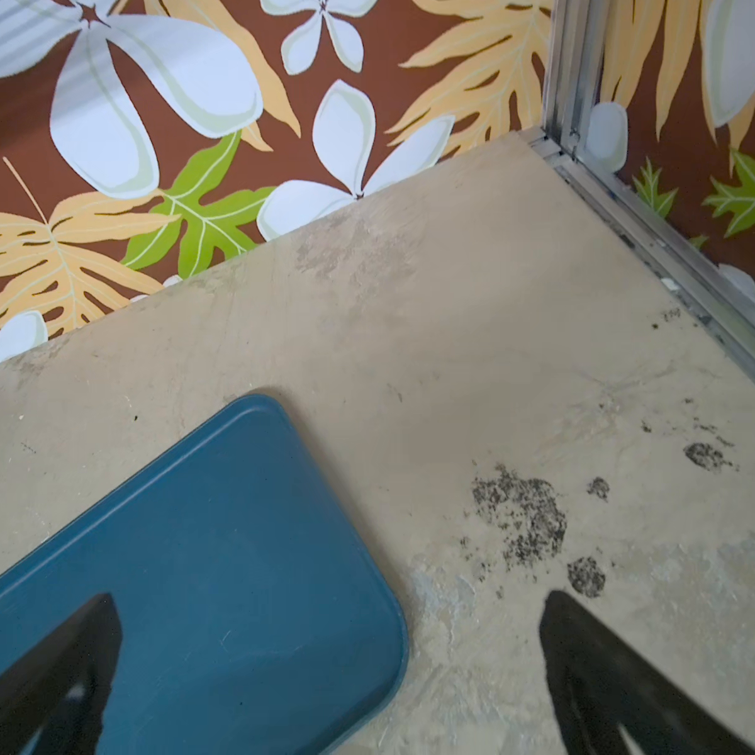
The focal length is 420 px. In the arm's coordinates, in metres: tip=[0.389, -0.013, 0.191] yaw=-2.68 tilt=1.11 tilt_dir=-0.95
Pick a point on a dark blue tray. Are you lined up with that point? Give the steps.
Dark blue tray: at (263, 654)
Going straight down, the gripper lands at: (428, 668)
Gap right in the picture ≈ -0.098 m
Gap up in the picture ≈ 0.007 m
Picture right, in the arm's axes = (cos(yaw), sin(yaw)) = (cos(-2.68), sin(-2.68)) = (-0.895, -0.445)
Picture up, in the arm's axes = (-sin(yaw), cos(yaw)) = (0.445, -0.895)
Move = gap right · picture right + gap up · picture up = -0.098 · (-0.895, -0.445) + 0.007 · (0.445, -0.895) = (0.091, 0.037) m
Goal = tip + move = (0.389, -0.013) + (0.091, 0.037) = (0.480, 0.024) m
Distance to move = √(0.091² + 0.037²) = 0.098 m
Lined up (within 0.02 m)? 0.098 ≥ 0.02, so no
